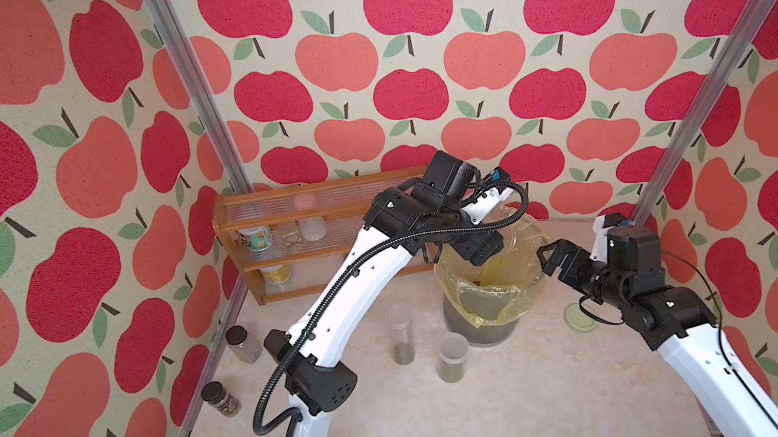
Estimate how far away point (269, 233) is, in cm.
95.4
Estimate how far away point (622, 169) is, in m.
1.131
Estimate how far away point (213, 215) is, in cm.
82.3
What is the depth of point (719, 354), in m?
0.465
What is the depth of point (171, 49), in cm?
84.2
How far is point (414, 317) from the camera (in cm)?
102.0
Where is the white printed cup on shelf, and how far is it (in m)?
(257, 239), 0.930 m
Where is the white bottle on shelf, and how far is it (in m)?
(312, 226), 0.967 m
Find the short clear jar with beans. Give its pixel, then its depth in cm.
(453, 358), 82.7 cm
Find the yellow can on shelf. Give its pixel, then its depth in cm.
(276, 278), 104.4 cm
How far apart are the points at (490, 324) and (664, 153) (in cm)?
71.3
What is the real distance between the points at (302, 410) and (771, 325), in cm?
88.7
